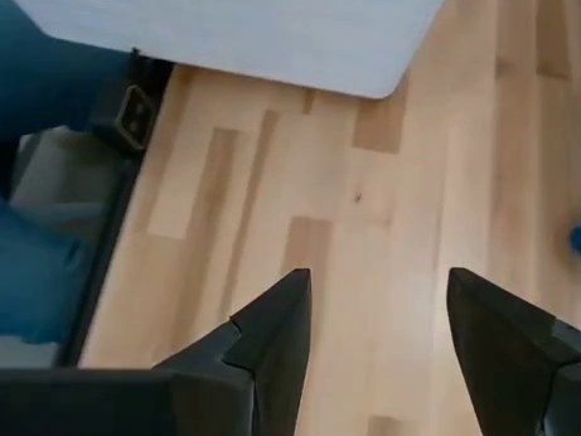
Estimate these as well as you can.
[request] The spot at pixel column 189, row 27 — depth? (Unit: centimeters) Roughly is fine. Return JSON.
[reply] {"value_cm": 33}
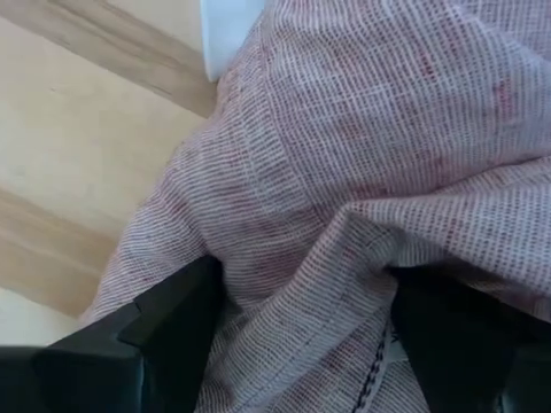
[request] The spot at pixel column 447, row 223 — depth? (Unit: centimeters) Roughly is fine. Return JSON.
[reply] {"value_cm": 7}
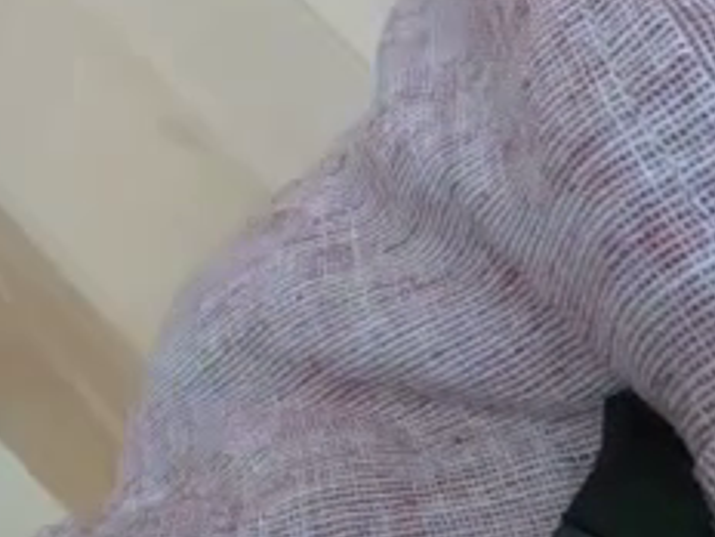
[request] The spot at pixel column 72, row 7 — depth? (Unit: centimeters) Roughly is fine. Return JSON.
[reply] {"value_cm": 29}
